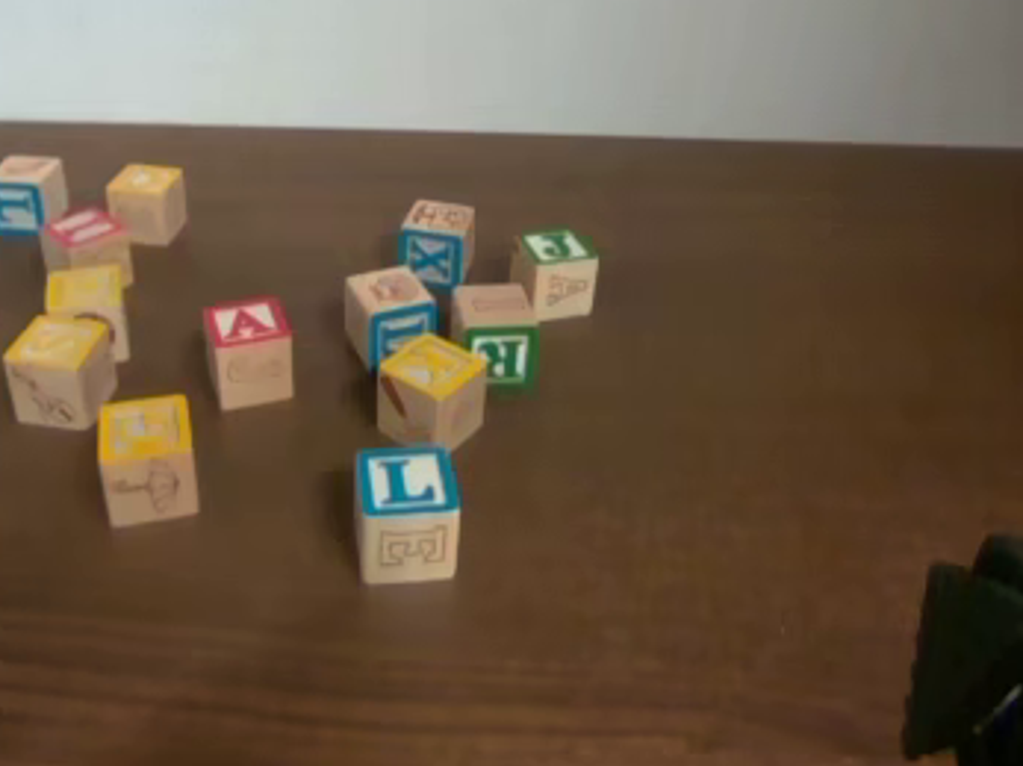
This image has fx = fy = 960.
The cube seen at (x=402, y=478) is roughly 31 mm across.
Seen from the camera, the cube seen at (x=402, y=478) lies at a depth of 302 mm.
